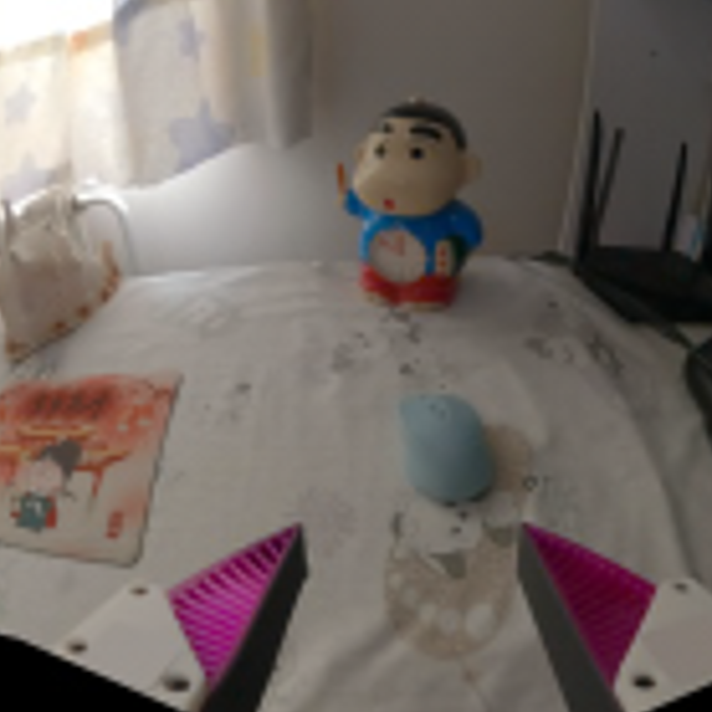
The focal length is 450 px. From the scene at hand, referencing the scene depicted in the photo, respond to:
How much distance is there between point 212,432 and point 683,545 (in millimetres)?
389

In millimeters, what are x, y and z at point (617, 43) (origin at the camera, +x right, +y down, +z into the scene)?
(394, -509, 488)

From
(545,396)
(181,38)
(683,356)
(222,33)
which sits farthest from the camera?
(222,33)

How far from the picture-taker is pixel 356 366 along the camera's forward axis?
42.0cm

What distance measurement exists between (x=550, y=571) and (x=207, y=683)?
0.318ft

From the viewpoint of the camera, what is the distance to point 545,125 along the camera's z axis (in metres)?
0.632

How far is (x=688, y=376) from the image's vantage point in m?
0.353

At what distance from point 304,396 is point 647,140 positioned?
69.9 cm

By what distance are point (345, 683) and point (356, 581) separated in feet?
0.232

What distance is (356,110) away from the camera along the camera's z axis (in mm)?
659

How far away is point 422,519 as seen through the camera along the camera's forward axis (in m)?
0.294

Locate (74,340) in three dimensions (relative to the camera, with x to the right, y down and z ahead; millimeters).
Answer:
(-357, -20, 479)

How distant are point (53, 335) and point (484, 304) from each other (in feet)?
1.765

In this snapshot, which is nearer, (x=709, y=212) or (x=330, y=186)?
(x=709, y=212)

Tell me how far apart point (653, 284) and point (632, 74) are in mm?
390

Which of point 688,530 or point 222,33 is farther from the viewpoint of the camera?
point 222,33

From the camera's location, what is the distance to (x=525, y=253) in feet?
2.559

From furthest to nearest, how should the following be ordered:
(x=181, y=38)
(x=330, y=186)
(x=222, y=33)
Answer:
(x=330, y=186) → (x=222, y=33) → (x=181, y=38)

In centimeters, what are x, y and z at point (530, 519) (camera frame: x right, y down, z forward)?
(12.0, 11.6, 28.4)

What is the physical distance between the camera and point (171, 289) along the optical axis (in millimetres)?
556

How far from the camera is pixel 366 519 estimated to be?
0.974 ft

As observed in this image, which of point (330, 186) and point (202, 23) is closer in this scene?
point (202, 23)

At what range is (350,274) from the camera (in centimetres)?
55.3
